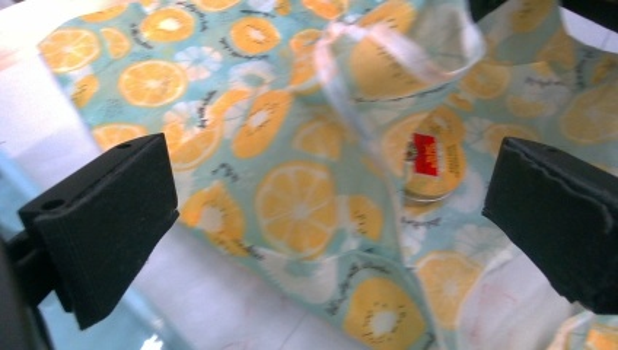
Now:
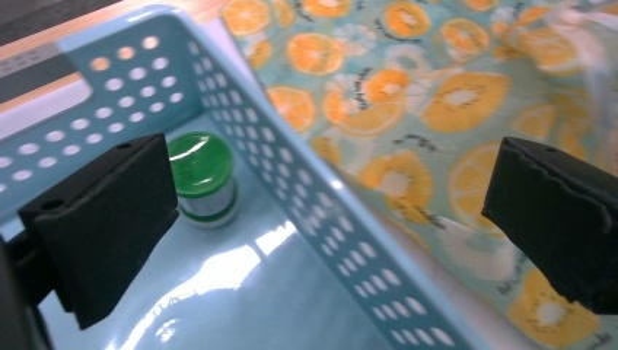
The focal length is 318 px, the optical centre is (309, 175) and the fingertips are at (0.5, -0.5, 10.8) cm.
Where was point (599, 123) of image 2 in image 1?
[358, 134]
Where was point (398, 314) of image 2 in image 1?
out of view
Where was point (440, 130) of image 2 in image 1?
[241, 156]
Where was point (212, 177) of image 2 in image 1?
out of view
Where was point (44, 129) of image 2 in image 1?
out of view
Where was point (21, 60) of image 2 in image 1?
out of view
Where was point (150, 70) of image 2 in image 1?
out of view
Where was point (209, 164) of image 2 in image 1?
out of view
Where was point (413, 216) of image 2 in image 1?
[234, 250]
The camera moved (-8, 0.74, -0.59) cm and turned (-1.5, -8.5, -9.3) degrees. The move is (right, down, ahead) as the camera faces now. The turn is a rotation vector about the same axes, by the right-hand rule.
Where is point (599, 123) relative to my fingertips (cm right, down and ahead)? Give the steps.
Same point in image 1: (358, 134)
Lens distortion: small
Corrected for the turn = (358, 134) rotated by (1.5, 8.5, 9.3) degrees = (415, 137)
Parallax in x = 415 - 599 = -184 px
Pixels from centre = 415 - 309 = 106 px
Depth = (focal length · move right - pixels from centre · move ahead) / parallax = (318 · (-8) - 106 · (-0.59)) / (-184) = (-2544 - (-62.54)) / (-184) = -2481.46 / (-184) = 13.5 cm
Right of the camera ≈ 12.5 cm
Down from the camera ≈ -2.2 cm
Offset = (right, down, depth) - fingertips = (12.5, -2.2, 13.5) - (0.5, -0.5, 10.8) = (12.0, -1.7, 2.7) cm
Between the fingers? no
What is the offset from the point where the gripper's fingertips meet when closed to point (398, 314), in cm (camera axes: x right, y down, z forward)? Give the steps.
Same point in image 1: out of view, so can't triangulate
Depth by eye ≈ 15.0 cm
Right of the camera = (x - centre x) · depth / focal length = (398 - 309) · 15.0 / 318 = 4.2 cm
Down from the camera = (y - centre y) · depth / focal length = (314 - 175) · 15.0 / 318 = 6.6 cm
Offset = (right, down, depth) - fingertips = (4.2, 6.6, 15.0) - (0.5, -0.5, 10.8) = (3.7, 7.1, 4.2) cm
Between the fingers? no
